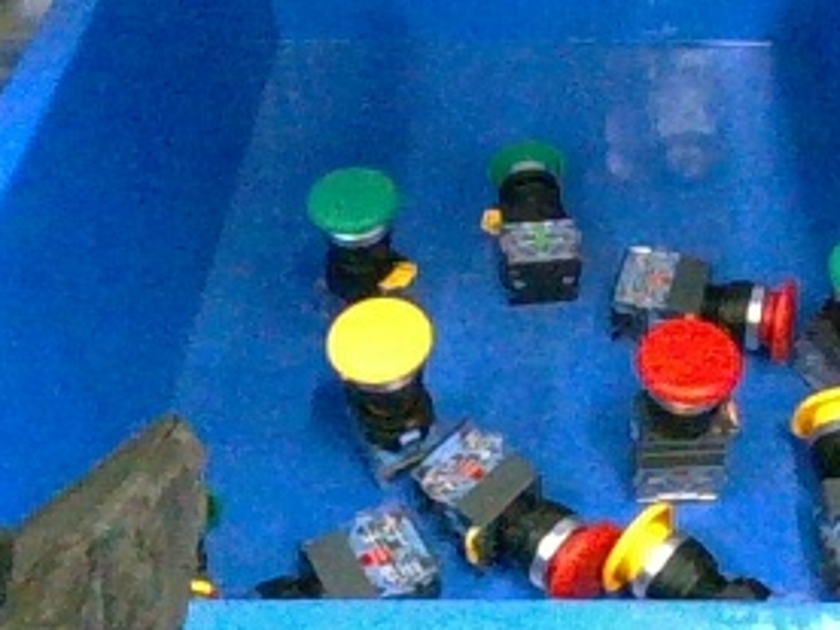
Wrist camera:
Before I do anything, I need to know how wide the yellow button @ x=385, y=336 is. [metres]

Around 0.039 metres across.

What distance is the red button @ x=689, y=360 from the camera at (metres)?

The depth is 0.455 metres.

